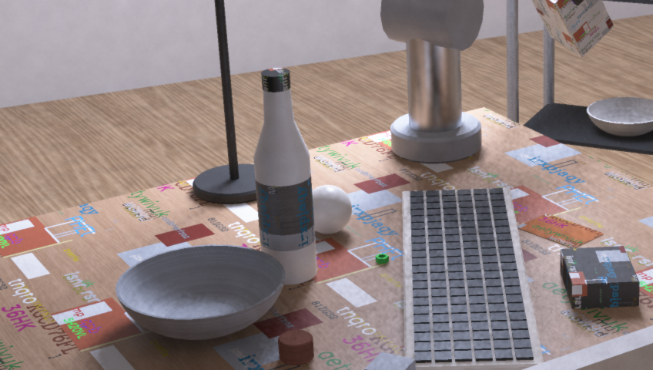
Prompt: what is distance of the spot at [289, 301] to the camera
(Unit: m) Return JSON.
Response: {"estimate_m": 1.53}

Prompt: Is the camera closer to the ball seen at [330, 209] than to the cylinder seen at [296, 347]? Return JSON.
Response: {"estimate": false}

Prompt: Which is further into the scene, the spot at [383, 124] or the spot at [439, 262]? Return JSON.
Response: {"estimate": "spot at [383, 124]"}

Prompt: How far is the bottle seen at [284, 183] located from the ball seen at [330, 209] (m)? Return JSON.
Response: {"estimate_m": 0.14}

Prompt: Who's farther from the camera here, the bottle seen at [284, 183] or the spot at [181, 48]? Return JSON.
Response: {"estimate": "spot at [181, 48]"}

Prompt: How far does the camera sit from the keyboard seen at [466, 282] (m)? Return JSON.
Response: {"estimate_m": 1.52}

Prompt: Taking depth into account, what's the distance between the cylinder seen at [296, 347] and the keyboard seen at [466, 282] (m)? Return JSON.
Response: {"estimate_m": 0.22}

